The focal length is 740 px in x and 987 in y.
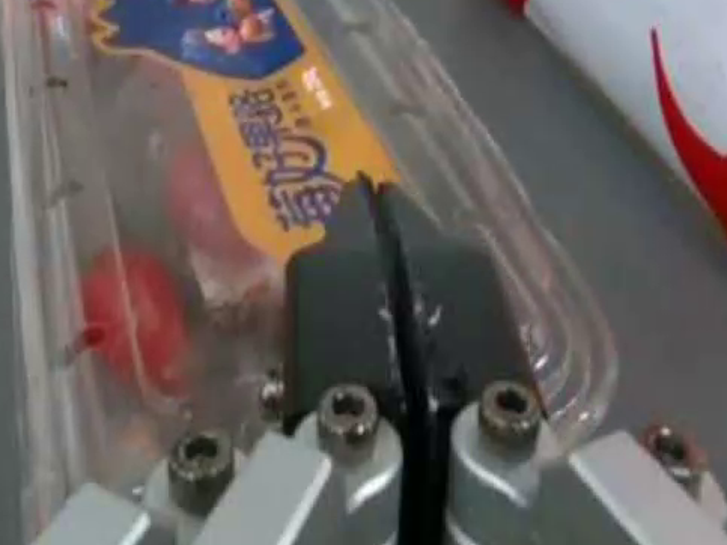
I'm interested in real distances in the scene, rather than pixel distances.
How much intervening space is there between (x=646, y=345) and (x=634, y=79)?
0.426 feet

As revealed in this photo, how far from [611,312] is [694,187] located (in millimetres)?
106

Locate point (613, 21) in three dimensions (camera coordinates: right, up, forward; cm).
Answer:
(11.7, 8.8, 35.1)

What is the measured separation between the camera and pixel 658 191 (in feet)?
1.104

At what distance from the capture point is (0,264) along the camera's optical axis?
0.593ft

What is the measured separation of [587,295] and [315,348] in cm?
17.7

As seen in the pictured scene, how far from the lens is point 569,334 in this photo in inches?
9.91

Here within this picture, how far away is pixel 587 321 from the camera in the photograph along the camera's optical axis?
0.257 metres

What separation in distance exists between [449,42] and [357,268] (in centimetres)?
26.0

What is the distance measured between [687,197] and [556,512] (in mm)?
285

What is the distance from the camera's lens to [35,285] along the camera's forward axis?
183 millimetres

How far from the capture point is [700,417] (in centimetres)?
24.3

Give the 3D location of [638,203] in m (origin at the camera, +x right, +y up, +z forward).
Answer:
(0.117, 0.022, 0.322)

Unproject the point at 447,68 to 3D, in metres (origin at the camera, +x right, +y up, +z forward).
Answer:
(0.039, 0.071, 0.344)

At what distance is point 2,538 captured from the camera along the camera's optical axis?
140mm

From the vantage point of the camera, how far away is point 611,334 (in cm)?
25.5

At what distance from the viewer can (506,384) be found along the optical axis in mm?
100
